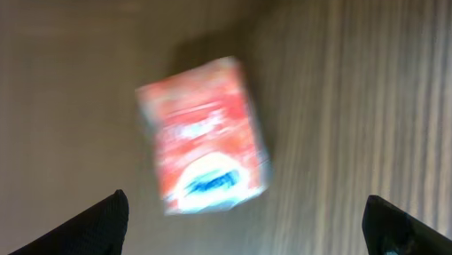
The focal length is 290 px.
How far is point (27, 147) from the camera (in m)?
0.205
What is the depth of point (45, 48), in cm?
19.9
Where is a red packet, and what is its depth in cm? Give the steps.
Pixel: (211, 156)
Endpoints: (182, 73), (224, 209)
Size in pixels = sqrt((224 - 182)^2 + (209 - 73)^2) = 142 px
Real size ≈ 7.4 cm
Distance from the camera = focal length * real size / size in pixels = 290 * 7.4 / 142 = 15.1 cm
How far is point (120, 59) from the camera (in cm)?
18.6
